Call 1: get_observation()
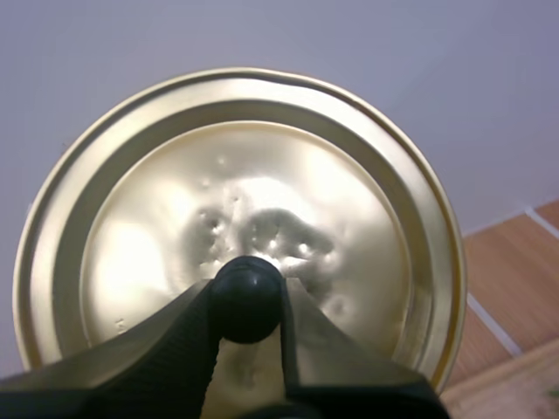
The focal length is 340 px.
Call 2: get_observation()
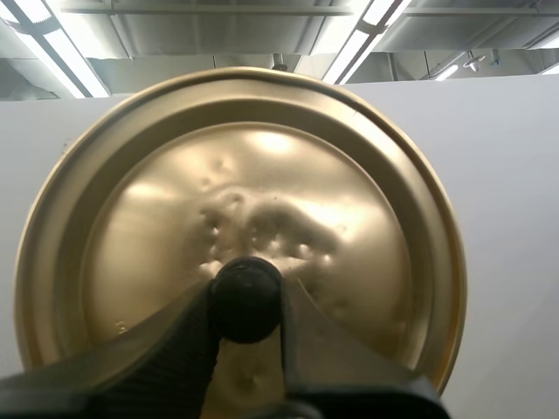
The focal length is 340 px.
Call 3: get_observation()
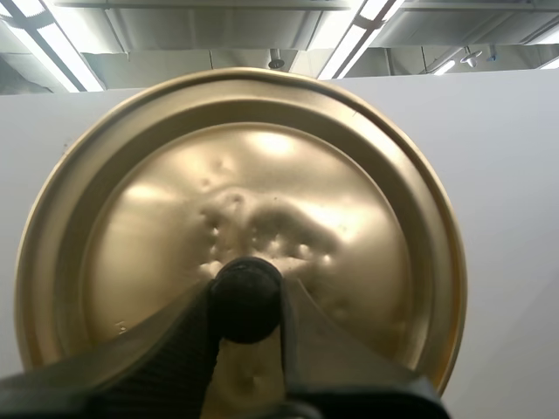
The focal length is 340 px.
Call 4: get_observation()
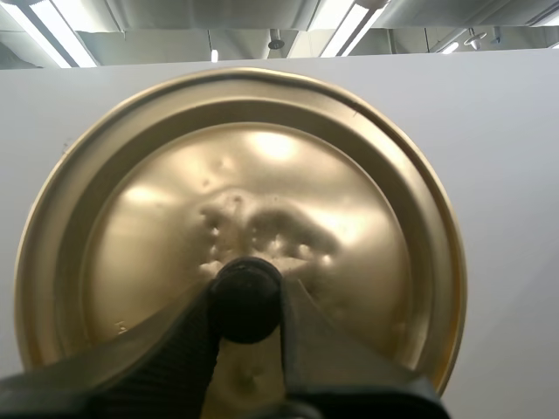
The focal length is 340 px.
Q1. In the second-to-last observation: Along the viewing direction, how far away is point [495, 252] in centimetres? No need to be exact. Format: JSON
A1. {"value_cm": 48}

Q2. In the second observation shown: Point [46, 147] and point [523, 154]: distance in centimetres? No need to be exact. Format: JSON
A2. {"value_cm": 64}

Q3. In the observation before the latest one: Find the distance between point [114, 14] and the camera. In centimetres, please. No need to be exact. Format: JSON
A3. {"value_cm": 202}

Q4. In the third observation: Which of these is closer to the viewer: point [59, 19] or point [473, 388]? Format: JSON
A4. {"value": "point [473, 388]"}

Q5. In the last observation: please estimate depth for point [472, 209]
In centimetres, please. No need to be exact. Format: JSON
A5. {"value_cm": 47}

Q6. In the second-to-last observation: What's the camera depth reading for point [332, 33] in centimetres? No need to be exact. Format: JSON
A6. {"value_cm": 249}

